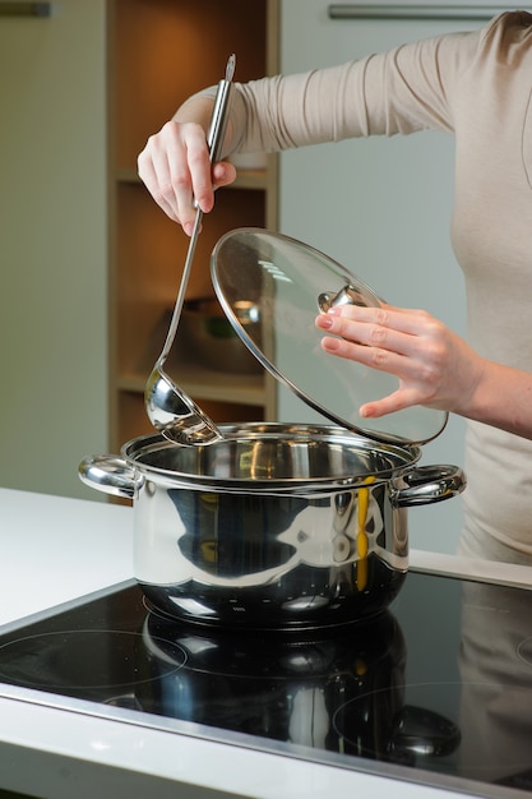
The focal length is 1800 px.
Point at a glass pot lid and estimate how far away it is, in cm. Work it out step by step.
Position in the image: (290, 332)
Edge pixels: (226, 235), (405, 442)
Size in pixels = sqrt((405 - 226)^2 + (442 - 235)^2) = 274 px
Actual size: about 22.1 cm
Depth = focal length * actual size / size in pixels = 1800 * 22.1 / 274 = 145.2 cm
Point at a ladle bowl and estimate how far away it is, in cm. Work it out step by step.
Position in the image: (176, 411)
Edge pixels: (148, 378), (206, 443)
Size in pixels = sqrt((206 - 148)^2 + (443 - 378)^2) = 87 px
Actual size: about 6.8 cm
Depth = focal length * actual size / size in pixels = 1800 * 6.8 / 87 = 140.7 cm
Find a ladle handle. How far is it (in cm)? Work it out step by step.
Position in the image: (213, 156)
Edge pixels: (160, 365), (234, 54)
Size in pixels = sqrt((234 - 160)^2 + (365 - 54)^2) = 320 px
Actual size: about 27.9 cm
Depth = focal length * actual size / size in pixels = 1800 * 27.9 / 320 = 156.9 cm
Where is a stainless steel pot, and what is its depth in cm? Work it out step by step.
Position in the image: (271, 522)
Edge pixels: (83, 480), (462, 488)
Size in pixels = sqrt((462 - 83)^2 + (488 - 480)^2) = 379 px
Actual size: about 29.0 cm
Depth = focal length * actual size / size in pixels = 1800 * 29.0 / 379 = 137.7 cm
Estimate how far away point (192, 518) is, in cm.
137.5
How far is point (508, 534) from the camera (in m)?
1.857
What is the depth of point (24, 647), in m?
1.379
